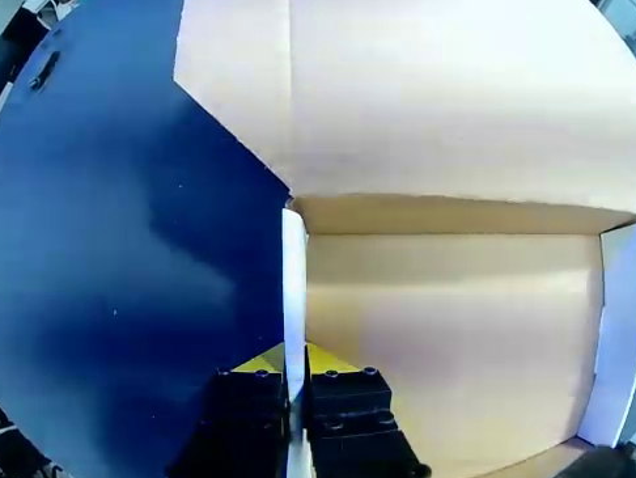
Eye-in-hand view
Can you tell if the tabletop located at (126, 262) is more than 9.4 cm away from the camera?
Yes.
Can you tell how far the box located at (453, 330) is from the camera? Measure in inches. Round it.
4 in.
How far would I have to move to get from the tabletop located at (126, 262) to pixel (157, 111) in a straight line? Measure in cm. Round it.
9 cm.
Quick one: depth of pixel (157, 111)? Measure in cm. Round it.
14 cm.
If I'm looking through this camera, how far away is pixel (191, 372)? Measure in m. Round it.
0.11 m.
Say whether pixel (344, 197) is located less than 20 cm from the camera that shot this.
Yes.
